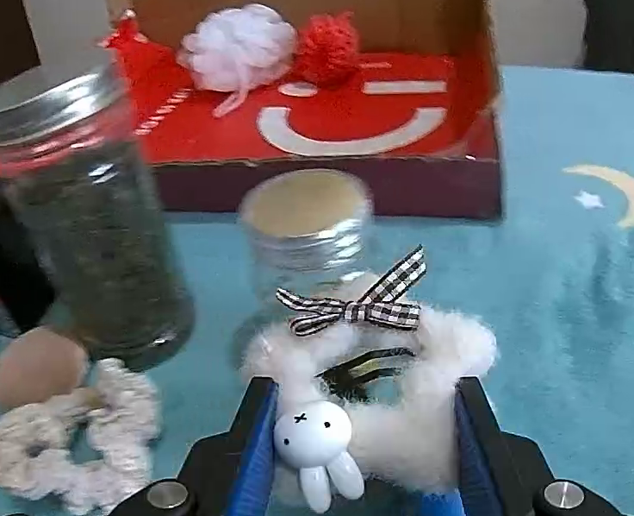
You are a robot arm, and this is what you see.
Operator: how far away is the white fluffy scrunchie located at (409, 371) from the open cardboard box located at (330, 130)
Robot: distance from the open cardboard box located at (330, 130) to the white fluffy scrunchie located at (409, 371) is roughly 27.2cm
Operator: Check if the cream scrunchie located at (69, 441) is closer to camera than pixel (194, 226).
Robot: Yes.
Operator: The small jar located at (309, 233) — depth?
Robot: In camera coordinates, the small jar located at (309, 233) has a depth of 15.4cm.
